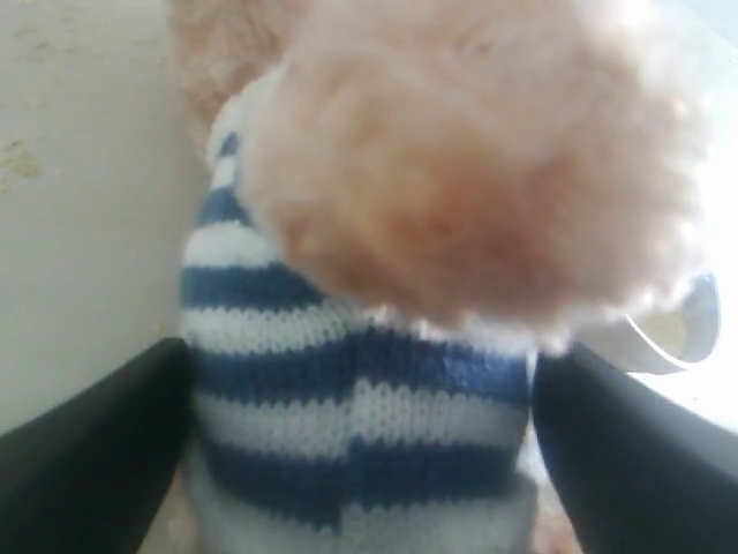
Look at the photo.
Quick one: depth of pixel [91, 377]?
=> Close to 15.4 cm.
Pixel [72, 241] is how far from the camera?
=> About 16.4 cm from the camera.
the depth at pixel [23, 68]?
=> Around 17.5 cm.
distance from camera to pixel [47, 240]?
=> 16.0 cm or so.
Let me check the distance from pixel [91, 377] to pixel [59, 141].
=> Just about 7.2 cm.
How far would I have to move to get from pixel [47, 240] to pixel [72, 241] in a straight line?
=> Best guess: 0.6 cm.
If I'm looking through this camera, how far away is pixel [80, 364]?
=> It's about 15.3 cm away.
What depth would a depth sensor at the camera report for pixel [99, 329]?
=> Around 16.0 cm.
